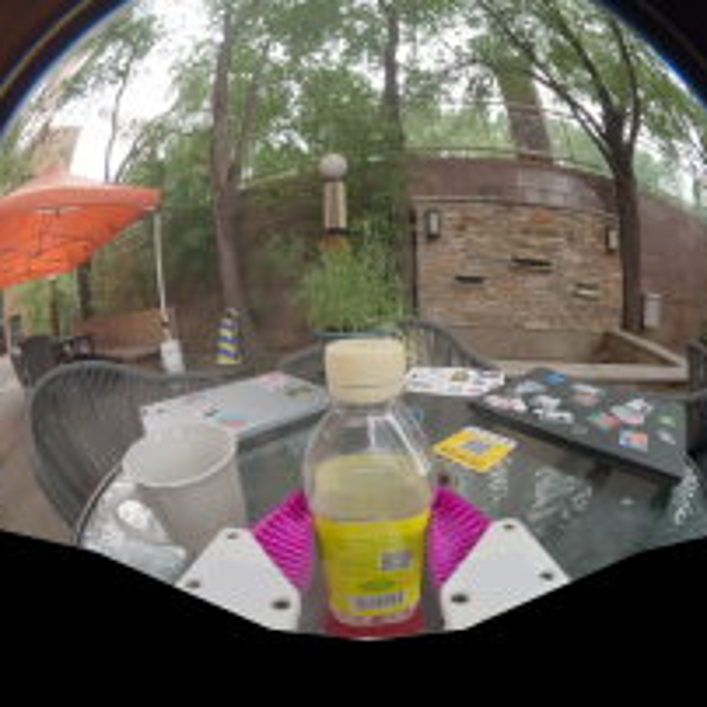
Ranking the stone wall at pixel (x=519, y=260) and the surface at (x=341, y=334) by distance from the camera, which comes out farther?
The stone wall at pixel (x=519, y=260) is further.
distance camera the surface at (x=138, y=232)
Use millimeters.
Looks like 2836 mm.
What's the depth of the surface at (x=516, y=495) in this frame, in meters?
The camera is 0.243 m from the surface at (x=516, y=495).
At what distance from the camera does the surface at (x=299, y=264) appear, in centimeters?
275.2 cm from the camera.
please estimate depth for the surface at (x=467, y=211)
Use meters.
Depth: 2.815 m.
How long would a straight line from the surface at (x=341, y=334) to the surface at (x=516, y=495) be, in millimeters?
About 373 mm apart.
